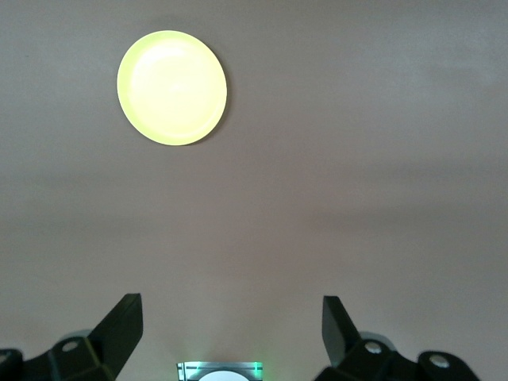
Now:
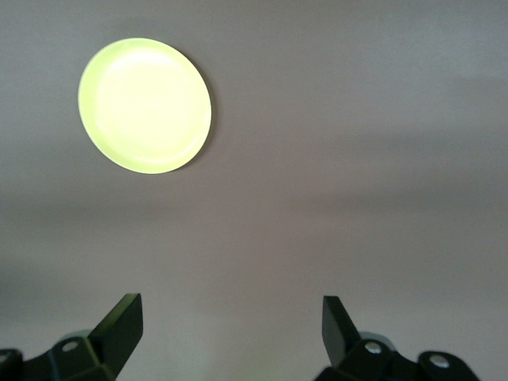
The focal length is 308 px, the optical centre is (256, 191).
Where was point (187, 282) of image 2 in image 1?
[199, 247]
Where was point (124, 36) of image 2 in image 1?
[157, 29]
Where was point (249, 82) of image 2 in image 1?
[258, 70]
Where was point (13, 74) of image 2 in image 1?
[64, 59]
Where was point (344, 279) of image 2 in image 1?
[337, 247]
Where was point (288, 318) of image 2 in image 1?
[287, 283]
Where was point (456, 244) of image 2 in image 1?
[436, 217]
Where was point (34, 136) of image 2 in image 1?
[76, 112]
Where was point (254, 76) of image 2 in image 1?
[263, 65]
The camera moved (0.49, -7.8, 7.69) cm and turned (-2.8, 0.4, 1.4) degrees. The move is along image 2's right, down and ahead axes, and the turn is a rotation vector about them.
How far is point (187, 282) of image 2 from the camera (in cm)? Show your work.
In image 1: (199, 247)
Lens distortion: small
Without the rotation = (199, 247) rotated by (2.8, -0.4, -1.4) degrees = (198, 233)
Disparity in y = 233 - 282 = -49 px
Pixels from centre = 233 - 191 = 42 px
Depth = (focal length * move down - pixels from centre * move ahead) / disparity = (308 * (-7.8) - 42 * 7.69) / (-49) = (-2402.4 - 322.98) / (-49) = -2725.38 / (-49) = 55.6 cm
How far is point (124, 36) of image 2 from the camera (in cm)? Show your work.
In image 1: (157, 29)
Lens distortion: small
Without the rotation = (157, 29) rotated by (2.8, -0.4, -1.4) degrees = (148, 11)
Disparity in y = 11 - 36 = -25 px
Pixels from centre = 11 - 191 = -180 px
Depth = (focal length * move down - pixels from centre * move ahead) / disparity = (308 * (-7.8) - (-180) * 7.69) / (-25) = (-2402.4 - (-1384.2)) / (-25) = -1018.2 / (-25) = 40.7 cm
